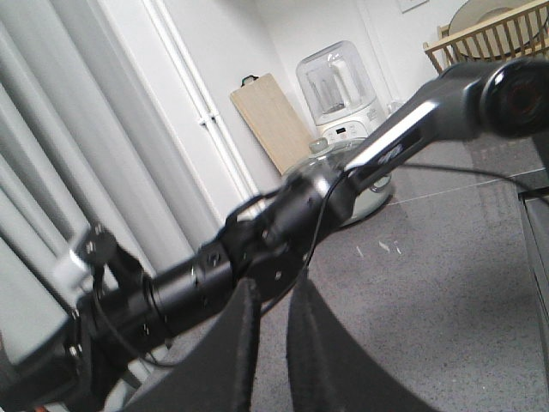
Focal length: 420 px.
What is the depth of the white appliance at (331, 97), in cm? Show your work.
Real span ≈ 20.4 cm
Opposite edges: (309, 107), (370, 81)
Apparent span = sqrt((370 - 309)^2 + (107 - 81)^2) = 66 px
Depth = focal length * real span / apparent span = 420 * 20.4 / 66 = 129.8 cm
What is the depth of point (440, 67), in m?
1.128
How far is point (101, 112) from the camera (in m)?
0.815
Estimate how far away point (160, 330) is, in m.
0.350
